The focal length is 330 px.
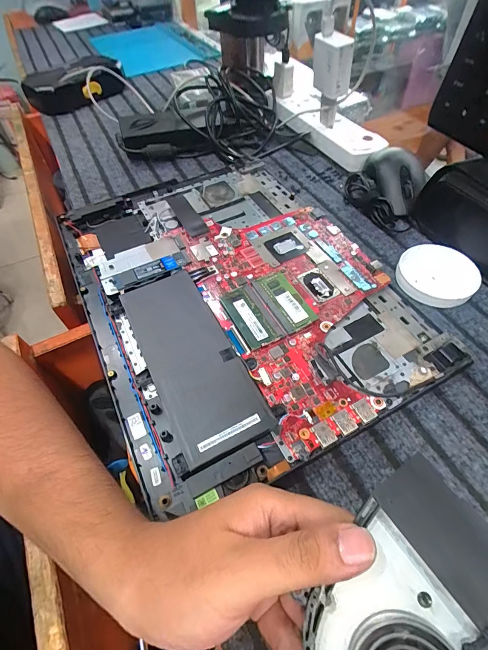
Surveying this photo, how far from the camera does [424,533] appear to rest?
0.162 m

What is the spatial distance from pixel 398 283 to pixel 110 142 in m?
0.510

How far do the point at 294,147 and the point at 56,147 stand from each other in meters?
0.408

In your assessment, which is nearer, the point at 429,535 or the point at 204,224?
the point at 429,535

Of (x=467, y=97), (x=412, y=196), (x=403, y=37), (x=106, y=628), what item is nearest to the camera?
(x=106, y=628)

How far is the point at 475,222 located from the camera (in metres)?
0.351

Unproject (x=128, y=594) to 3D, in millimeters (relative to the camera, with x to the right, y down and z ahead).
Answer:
(-55, 128, 158)

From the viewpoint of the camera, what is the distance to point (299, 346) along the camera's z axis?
0.298 m

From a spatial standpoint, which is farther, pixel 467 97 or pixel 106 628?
pixel 467 97

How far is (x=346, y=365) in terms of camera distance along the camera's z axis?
0.293 metres

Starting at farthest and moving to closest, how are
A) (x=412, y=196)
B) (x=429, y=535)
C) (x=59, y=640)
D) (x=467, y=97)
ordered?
1. (x=412, y=196)
2. (x=467, y=97)
3. (x=59, y=640)
4. (x=429, y=535)

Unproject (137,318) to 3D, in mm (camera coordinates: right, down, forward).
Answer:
(-102, -6, 320)

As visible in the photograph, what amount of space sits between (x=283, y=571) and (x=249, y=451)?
3.95 inches

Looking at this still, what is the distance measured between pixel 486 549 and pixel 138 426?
0.751 ft

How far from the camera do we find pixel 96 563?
169mm

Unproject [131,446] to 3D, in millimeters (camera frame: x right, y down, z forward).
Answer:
(-88, 94, 259)

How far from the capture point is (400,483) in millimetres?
170

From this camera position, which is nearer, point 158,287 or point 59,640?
point 59,640

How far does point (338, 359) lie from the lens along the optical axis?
296 millimetres

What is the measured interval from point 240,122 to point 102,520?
1.904ft

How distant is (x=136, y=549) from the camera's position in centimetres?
16.9

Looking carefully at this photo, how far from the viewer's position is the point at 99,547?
17.3 centimetres

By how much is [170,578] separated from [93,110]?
76.4 centimetres
